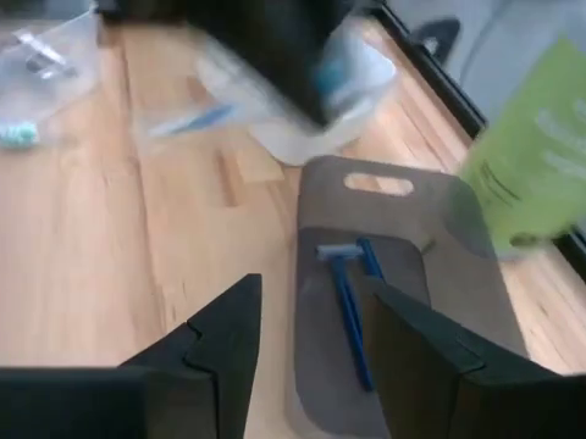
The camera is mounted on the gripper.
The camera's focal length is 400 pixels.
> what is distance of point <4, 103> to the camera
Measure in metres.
0.384 metres
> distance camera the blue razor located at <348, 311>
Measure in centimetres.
31.6 centimetres
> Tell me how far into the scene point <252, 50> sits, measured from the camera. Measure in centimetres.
13.8 centimetres
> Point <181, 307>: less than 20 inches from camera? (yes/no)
Yes
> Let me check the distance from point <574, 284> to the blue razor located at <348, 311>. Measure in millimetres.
233 millimetres
